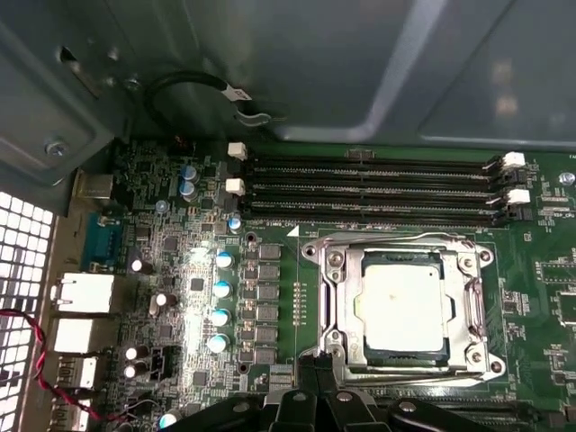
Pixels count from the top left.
Query: Distance of the motherboard located at (171, 271) from camera < 11 inches? Return a boolean.
Result: True
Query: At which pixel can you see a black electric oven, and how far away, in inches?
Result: Not visible
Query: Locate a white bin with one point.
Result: Not visible
